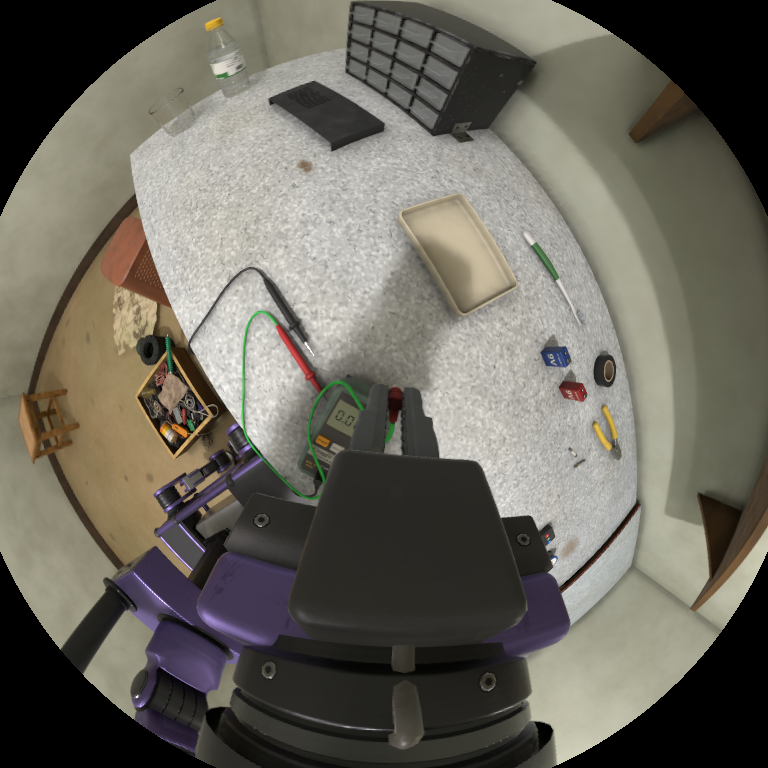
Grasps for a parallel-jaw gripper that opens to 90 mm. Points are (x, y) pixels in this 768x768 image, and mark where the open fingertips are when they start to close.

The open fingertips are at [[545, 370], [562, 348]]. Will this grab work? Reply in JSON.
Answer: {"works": true}

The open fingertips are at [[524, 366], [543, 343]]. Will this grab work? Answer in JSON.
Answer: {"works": false, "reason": "slips"}

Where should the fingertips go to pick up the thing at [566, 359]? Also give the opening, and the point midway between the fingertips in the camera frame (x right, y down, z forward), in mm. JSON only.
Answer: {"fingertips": [[546, 340], [558, 371]], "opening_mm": 53, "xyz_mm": [251, -41, 316]}

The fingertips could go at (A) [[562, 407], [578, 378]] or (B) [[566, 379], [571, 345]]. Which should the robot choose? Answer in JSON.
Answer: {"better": "A", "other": "finger_hits_object"}

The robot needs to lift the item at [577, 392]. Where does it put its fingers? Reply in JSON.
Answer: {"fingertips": [[563, 378], [574, 404]]}

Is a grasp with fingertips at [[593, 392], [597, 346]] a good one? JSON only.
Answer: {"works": false, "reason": "slips"}

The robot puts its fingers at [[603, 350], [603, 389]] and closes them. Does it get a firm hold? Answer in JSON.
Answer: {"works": true}

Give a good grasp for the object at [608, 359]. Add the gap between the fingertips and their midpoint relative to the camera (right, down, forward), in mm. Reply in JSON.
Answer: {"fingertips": [[600, 391], [603, 348]], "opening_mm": 81, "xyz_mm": [416, -26, 354]}

